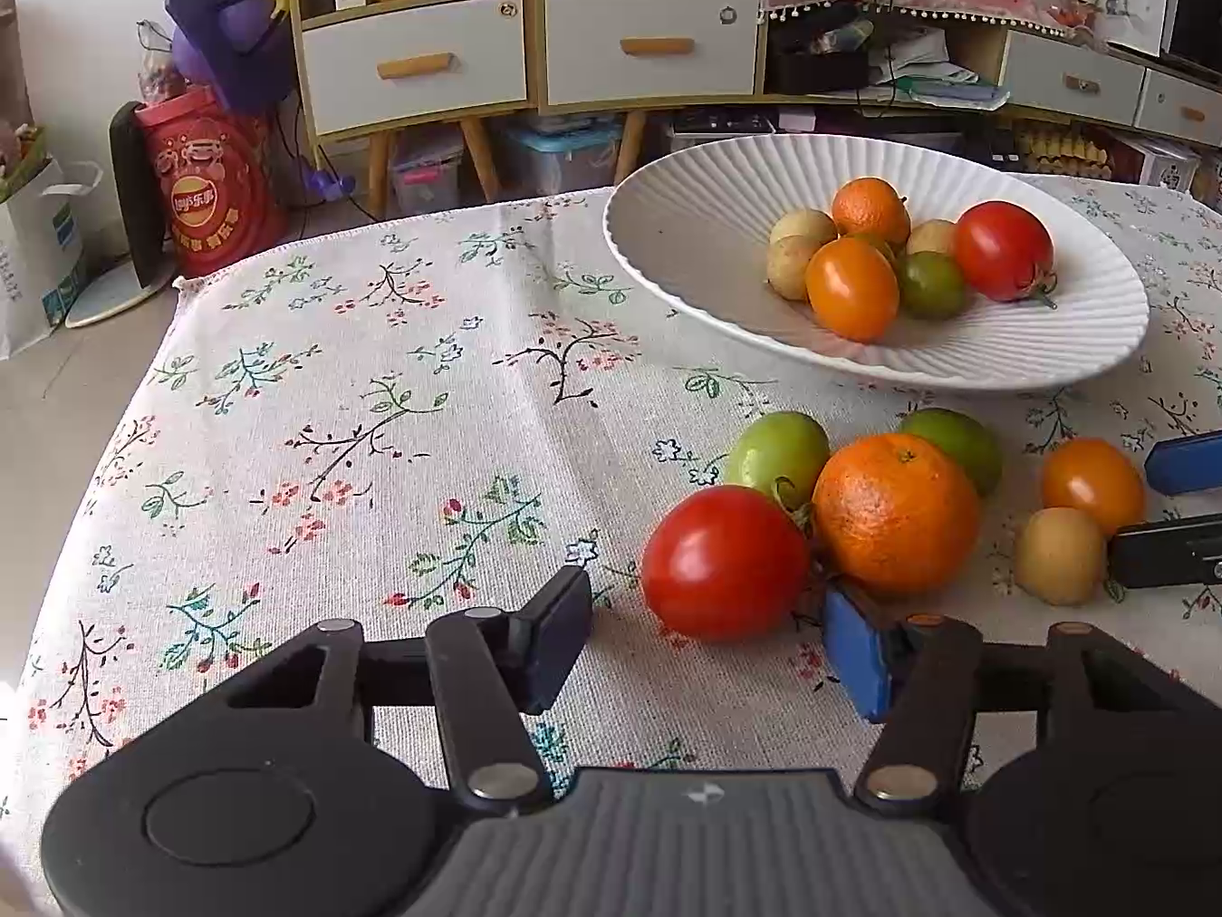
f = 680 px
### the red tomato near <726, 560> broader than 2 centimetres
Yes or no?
Yes.

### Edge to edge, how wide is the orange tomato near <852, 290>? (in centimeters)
The estimated width of the orange tomato near <852, 290> is 3.3 centimetres.

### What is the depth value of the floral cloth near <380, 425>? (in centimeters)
Measured from the camera, the floral cloth near <380, 425> is 20.3 centimetres away.

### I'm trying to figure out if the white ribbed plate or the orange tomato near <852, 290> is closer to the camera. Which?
The white ribbed plate and the orange tomato near <852, 290> differ in depth, and the closer of them is the orange tomato.

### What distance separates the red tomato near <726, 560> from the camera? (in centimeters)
Along the camera's viewing axis, the red tomato near <726, 560> is 13.6 centimetres out.

